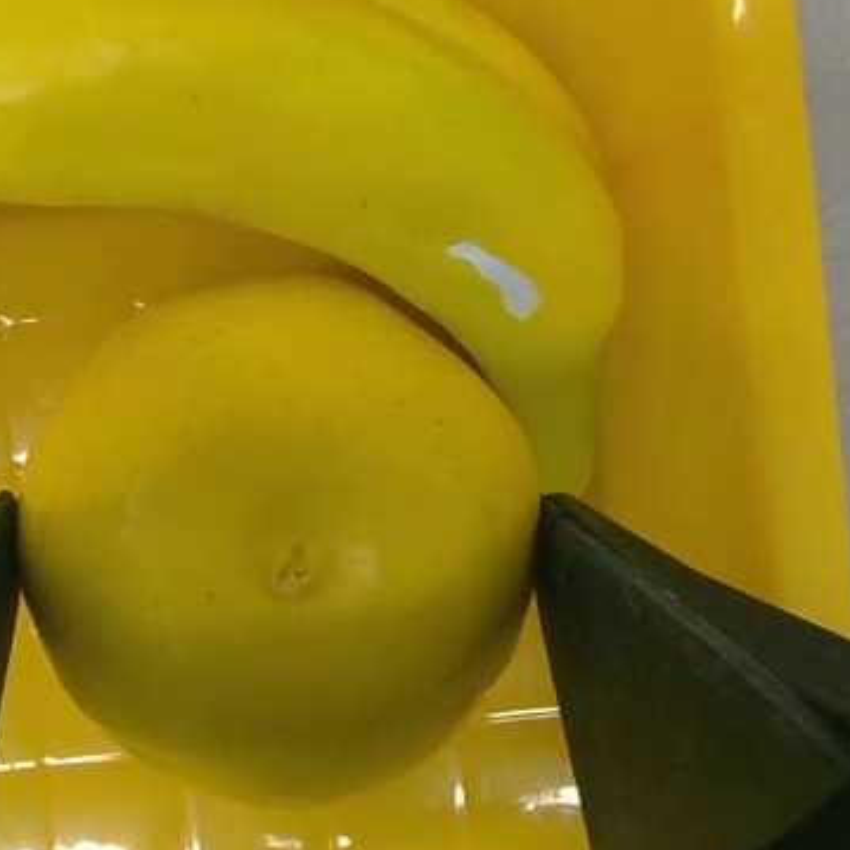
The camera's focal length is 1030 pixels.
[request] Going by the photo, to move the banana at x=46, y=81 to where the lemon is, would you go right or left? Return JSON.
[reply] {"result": "right"}
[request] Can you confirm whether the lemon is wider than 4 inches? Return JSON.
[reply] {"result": false}
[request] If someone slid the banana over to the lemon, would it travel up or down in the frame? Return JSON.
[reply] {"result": "down"}
